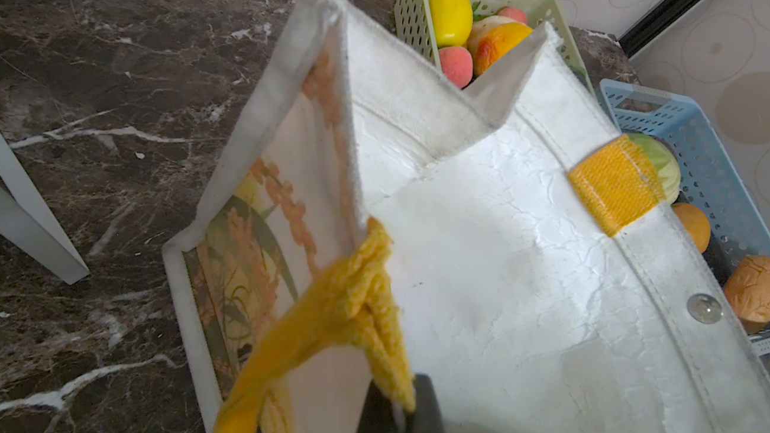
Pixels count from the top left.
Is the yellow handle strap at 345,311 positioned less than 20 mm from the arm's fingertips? nope
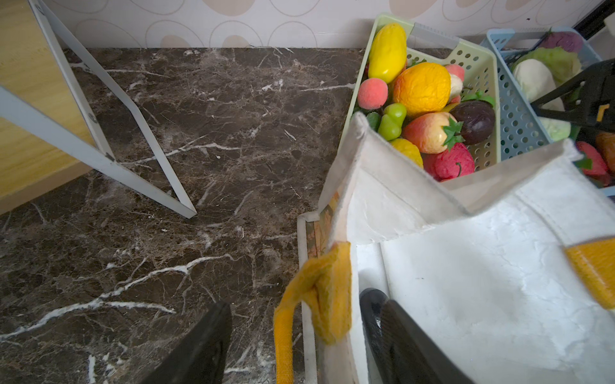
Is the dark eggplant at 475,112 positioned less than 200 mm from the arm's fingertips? nope
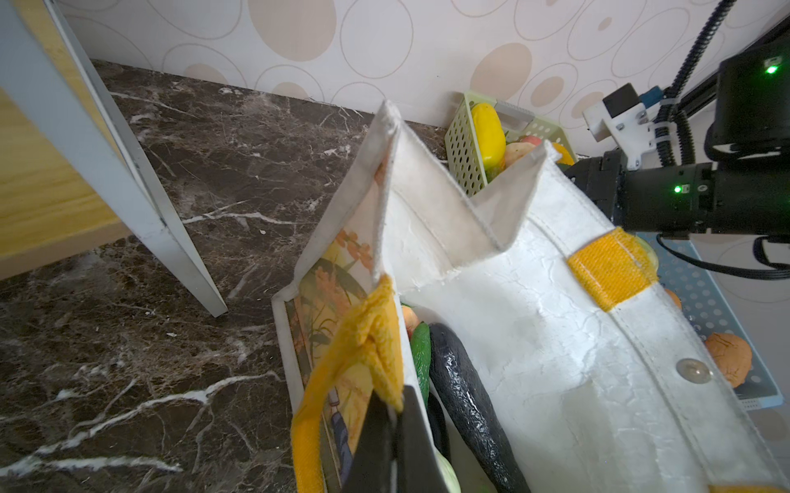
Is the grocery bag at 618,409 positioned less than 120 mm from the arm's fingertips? nope
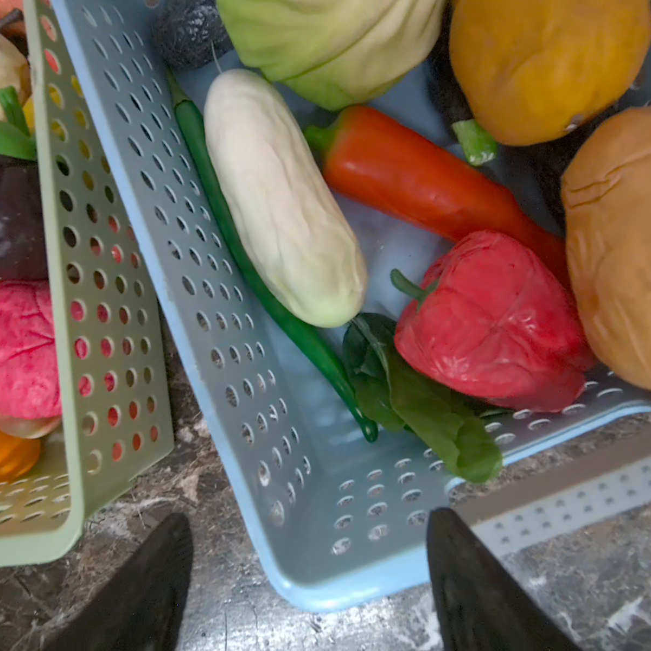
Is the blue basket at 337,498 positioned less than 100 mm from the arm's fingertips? yep
